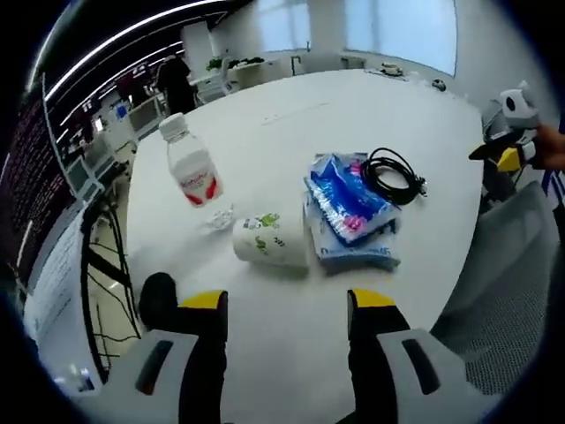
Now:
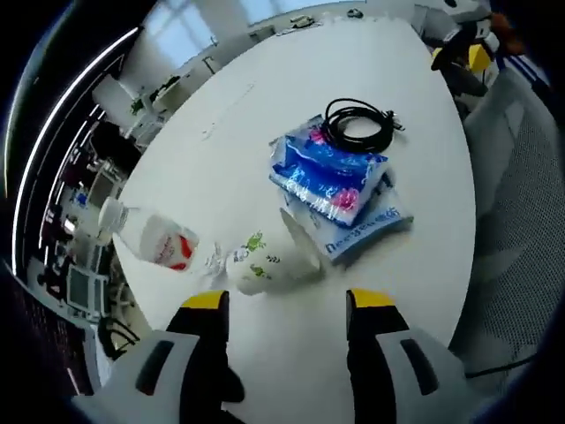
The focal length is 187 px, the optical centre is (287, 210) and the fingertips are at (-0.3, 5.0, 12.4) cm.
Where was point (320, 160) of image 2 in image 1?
[350, 186]
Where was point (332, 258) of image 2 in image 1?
[321, 257]
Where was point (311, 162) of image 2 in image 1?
[342, 183]
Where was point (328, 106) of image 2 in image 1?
[376, 150]
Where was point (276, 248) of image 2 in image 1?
[286, 235]
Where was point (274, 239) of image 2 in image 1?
[288, 227]
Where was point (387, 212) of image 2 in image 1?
[382, 249]
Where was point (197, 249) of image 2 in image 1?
[217, 198]
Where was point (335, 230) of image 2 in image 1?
[334, 242]
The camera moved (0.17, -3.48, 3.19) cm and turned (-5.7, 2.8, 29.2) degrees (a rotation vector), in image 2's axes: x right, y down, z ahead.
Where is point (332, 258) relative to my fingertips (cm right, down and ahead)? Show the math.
Match in image 1: (321, 257)
Lens distortion: small
Corrected for the turn = (321, 257) rotated by (5.7, -2.8, -29.2) degrees = (325, 218)
Parallax in y = 218 - 258 = -40 px
Pixels from centre = 218 - 210 = 8 px
Depth = (focal length · move down - pixels from centre · move ahead) / parallax = (187 · (-3.48) - 8 · 3.19) / (-40) = (-650.76 - 25.52) / (-40) = -676.28 / (-40) = 16.9 cm
Right of the camera ≈ 4.2 cm
Down from the camera ≈ 4.5 cm
Offset = (right, down, depth) - fingertips = (4.2, 4.5, 16.9) - (-0.3, 5.0, 12.4) = (4.5, -0.5, 4.5) cm
Would the fingertips close on that exact spot? no
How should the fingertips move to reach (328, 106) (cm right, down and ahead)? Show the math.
Match in image 1: (376, 150)
Lens distortion: large, but it has little effect on this depth
Corrected for the turn = (376, 150) rotated by (5.7, -2.8, -29.2) degrees = (323, 95)
Parallax in y = 95 - 106 = -11 px
Pixels from centre = 95 - 210 = -115 px
Depth = (focal length · move down - pixels from centre · move ahead) / parallax = (187 · (-3.48) - (-115) · 3.19) / (-11) = (-650.76 - (-366.85)) / (-11) = -283.91 / (-11) = 25.8 cm
Right of the camera ≈ 6.5 cm
Down from the camera ≈ -16.4 cm
Offset = (right, down, depth) - fingertips = (6.5, -16.4, 25.8) - (-0.3, 5.0, 12.4) = (6.8, -21.4, 13.4) cm
Would the fingertips close on that exact spot? no
